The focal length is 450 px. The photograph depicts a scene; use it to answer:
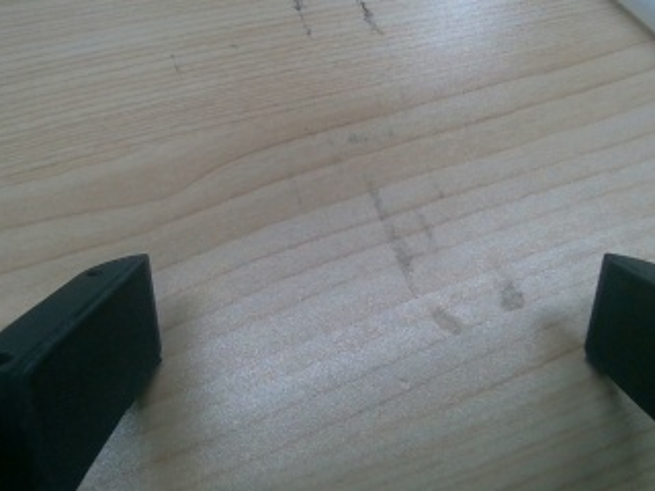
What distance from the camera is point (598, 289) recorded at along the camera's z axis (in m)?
0.084

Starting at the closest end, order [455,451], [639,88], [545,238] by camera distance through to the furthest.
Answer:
[455,451], [545,238], [639,88]

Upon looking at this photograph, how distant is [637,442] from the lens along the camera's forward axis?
3.63 inches

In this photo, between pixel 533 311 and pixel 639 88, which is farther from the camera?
pixel 639 88

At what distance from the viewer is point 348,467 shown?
9.1 cm

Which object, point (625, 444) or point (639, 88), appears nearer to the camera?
point (625, 444)

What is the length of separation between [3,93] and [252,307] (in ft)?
0.345

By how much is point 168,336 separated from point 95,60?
0.311 feet

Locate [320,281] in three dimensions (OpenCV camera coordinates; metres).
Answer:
(-0.002, 0.009, 0.107)

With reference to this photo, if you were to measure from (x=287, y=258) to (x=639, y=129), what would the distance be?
10.7 centimetres

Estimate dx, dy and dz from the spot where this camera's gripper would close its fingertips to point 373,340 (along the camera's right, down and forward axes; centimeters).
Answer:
(0.1, 1.4, -1.2)

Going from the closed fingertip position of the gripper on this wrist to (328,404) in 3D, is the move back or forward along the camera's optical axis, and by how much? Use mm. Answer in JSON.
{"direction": "back", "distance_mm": 18}

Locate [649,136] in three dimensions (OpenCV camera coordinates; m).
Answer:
(0.092, -0.031, 0.126)

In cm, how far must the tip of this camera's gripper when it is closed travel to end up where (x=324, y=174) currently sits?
2.9

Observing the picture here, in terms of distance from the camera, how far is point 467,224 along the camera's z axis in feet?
0.373

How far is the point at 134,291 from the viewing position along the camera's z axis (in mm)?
78

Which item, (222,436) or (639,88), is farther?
(639,88)

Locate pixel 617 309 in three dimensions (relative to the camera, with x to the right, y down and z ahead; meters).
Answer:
(0.052, 0.012, 0.079)

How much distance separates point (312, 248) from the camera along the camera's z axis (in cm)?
11.1

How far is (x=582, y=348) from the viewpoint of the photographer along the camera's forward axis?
0.329 feet

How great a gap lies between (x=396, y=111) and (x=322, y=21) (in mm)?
44

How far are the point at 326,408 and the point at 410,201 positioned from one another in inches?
2.19

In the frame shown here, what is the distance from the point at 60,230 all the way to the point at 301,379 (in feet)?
0.241

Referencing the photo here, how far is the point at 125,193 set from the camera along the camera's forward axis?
0.387ft

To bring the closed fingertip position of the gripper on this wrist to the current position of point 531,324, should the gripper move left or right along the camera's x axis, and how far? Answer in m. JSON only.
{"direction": "right", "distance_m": 0.038}

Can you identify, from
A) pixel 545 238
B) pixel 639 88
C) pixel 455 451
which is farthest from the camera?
pixel 639 88

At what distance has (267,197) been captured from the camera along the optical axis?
0.385 feet
